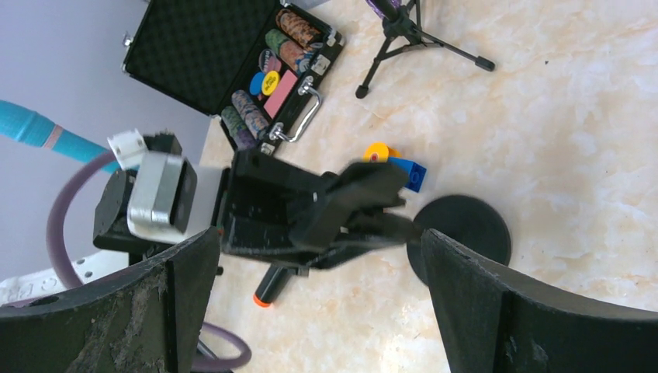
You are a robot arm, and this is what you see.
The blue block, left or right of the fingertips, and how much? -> Should be 109 millimetres to the right.
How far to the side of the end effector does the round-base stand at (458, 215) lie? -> From here, 144 millimetres to the right.
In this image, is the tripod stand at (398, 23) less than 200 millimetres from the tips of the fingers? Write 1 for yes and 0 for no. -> 0
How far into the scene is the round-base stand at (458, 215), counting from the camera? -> Estimated at 362 millimetres.
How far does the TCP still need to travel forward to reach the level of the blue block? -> Estimated 193 millimetres.
